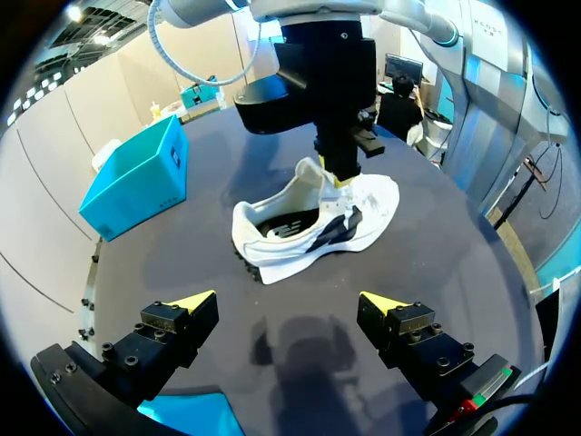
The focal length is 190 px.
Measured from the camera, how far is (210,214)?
1.231 feet

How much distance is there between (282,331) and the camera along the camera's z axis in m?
0.230

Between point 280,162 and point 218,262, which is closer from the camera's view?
point 218,262

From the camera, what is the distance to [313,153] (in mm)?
467

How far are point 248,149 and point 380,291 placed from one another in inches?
19.02

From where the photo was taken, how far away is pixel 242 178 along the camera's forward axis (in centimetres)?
43.5

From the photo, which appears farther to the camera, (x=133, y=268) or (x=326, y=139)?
(x=133, y=268)

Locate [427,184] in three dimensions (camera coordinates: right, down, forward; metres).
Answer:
(0.330, -0.090, 0.365)

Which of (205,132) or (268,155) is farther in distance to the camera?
(205,132)

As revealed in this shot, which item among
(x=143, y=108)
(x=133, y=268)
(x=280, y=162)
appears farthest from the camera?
(x=143, y=108)

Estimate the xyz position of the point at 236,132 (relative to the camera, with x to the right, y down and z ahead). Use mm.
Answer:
(-185, -320, 611)

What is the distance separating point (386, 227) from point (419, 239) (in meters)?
0.070

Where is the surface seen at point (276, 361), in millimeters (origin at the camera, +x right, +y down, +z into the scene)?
(-16, 184, 204)

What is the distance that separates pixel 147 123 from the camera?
5.726 feet

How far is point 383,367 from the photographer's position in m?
0.178

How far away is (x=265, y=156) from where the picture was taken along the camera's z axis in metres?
0.482

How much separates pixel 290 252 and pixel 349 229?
3.53 inches

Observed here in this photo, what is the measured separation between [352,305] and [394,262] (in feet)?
0.329

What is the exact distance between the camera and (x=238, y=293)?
10.63 inches

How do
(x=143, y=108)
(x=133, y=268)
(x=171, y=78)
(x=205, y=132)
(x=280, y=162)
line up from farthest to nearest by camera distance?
(x=143, y=108) → (x=171, y=78) → (x=205, y=132) → (x=280, y=162) → (x=133, y=268)

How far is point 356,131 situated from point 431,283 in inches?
10.46

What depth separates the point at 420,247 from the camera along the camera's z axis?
0.277 m

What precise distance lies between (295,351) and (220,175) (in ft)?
1.368
